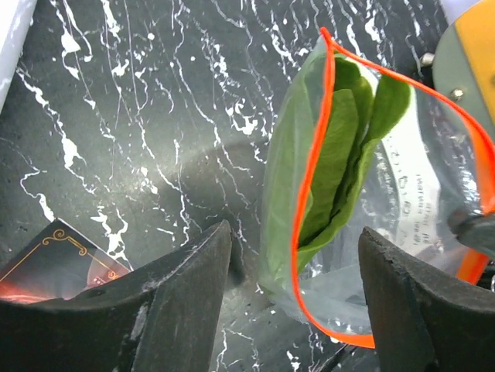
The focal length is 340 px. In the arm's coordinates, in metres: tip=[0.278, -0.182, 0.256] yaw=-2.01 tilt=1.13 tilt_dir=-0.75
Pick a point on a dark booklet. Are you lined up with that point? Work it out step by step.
Dark booklet: pixel (60, 266)
Spot straight below the gripper: (170, 239)
Gap right in the image ≈ -0.094 m
Gap up in the image ≈ -0.025 m
Image right, in the arm's axes = (cos(yaw), sin(yaw)) = (cos(-2.01), sin(-2.01)) = (-0.425, -0.905)
Image up, in the arm's axes = (-sin(yaw), cos(yaw)) = (0.905, -0.425)
Move = gap right × image right + gap up × image up = -0.094 × (-0.425, -0.905) + (-0.025) × (0.905, -0.425) = (0.017, 0.096) m
New position = tip + move = (0.278, -0.182) + (0.017, 0.096) = (0.295, -0.086) m
Length of the move = √(0.017² + 0.096²) = 0.097 m
Lined up (within 0.02 m)? 0.097 ≥ 0.02, so no
